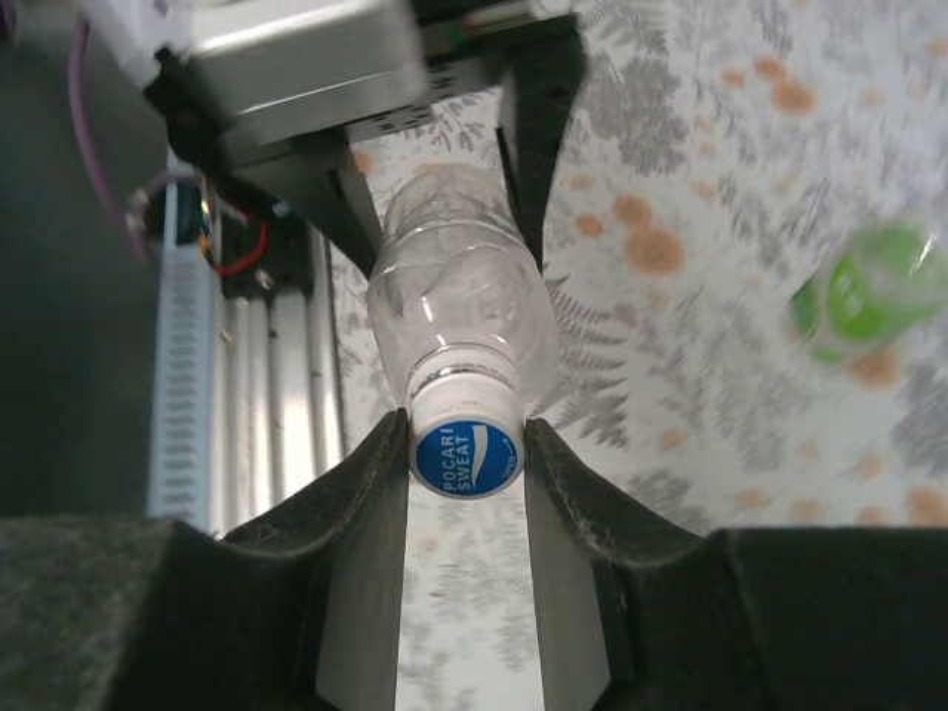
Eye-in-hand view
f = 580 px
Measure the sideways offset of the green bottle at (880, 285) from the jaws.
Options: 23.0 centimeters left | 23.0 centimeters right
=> 23.0 centimeters right
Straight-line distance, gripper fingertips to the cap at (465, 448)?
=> 1.3 centimeters
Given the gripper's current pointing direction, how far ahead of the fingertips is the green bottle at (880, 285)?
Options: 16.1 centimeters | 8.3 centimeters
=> 16.1 centimeters
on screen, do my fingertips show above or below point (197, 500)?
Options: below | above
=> above
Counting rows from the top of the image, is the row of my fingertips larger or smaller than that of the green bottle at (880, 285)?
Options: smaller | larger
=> larger
